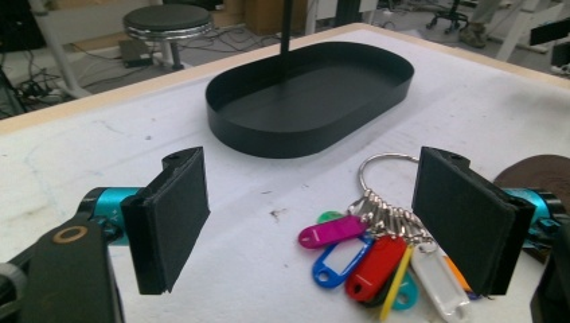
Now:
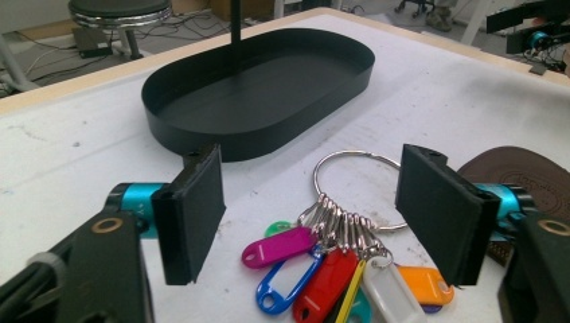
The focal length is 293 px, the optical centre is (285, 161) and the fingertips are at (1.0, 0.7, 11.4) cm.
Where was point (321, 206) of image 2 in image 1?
[368, 200]
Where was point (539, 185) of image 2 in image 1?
out of view
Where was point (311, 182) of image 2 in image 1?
[357, 179]
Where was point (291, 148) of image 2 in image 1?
[336, 149]
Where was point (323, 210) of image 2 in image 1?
[370, 203]
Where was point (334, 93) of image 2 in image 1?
[375, 102]
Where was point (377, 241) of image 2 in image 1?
[423, 231]
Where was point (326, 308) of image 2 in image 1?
[376, 285]
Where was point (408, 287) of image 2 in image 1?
[451, 272]
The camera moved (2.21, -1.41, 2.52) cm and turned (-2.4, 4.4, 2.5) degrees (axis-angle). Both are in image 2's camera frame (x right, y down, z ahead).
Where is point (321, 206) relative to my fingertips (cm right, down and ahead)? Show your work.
Same point in image 1: (368, 200)
Lens distortion: small
Without the rotation = (368, 200) rotated by (2.4, -4.4, -2.5) degrees = (345, 184)
Shift in x = 345 − 321 = 24 px
Pixels from centre = 345 − 285 = 60 px
Depth = (focal length × move right − pixels from centre × move ahead) / shift = (293 × 2.21 − 60 × 2.52) / 24 = (647.53 − 151.2) / 24 = 496.33 / 24 = 20.7 cm
Right of the camera = (x − centre x) × depth / focal length = (321 − 285) × 20.7 / 293 = 2.5 cm
Down from the camera = (y − centre y) × depth / focal length = (206 − 161) × 20.7 / 293 = 3.2 cm
Offset = (right, down, depth) − fingertips = (2.5, 3.2, 20.7) − (1.0, 0.7, 11.4) = (1.5, 2.5, 9.3) cm
If I closed now, would that point be between the fingertips? no
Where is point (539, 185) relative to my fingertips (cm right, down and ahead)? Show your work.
Same point in image 1: out of view, so can't triangulate
Estimated depth ≈ 21.1 cm
Right of the camera ≈ 18.6 cm
Down from the camera ≈ 1.7 cm
Offset = (right, down, depth) − fingertips = (18.6, 1.7, 21.1) − (1.0, 0.7, 11.4) = (17.6, 1.0, 9.7) cm
If I closed now, would that point be between the fingertips? no
